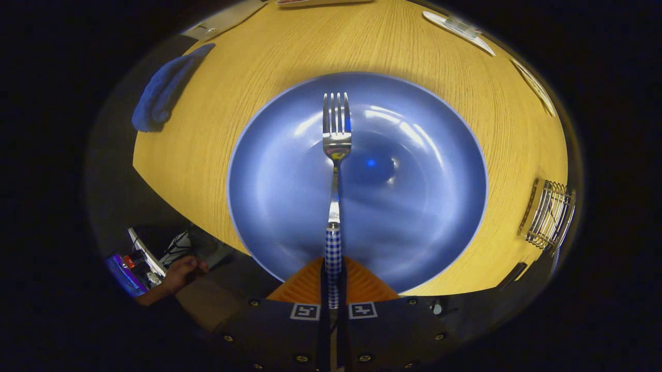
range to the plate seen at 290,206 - 13.4 cm.
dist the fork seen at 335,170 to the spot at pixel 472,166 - 10.9 cm.
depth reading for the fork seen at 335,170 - 11.9 cm.
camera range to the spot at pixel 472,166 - 9.9 cm.
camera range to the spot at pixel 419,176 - 12.1 cm.
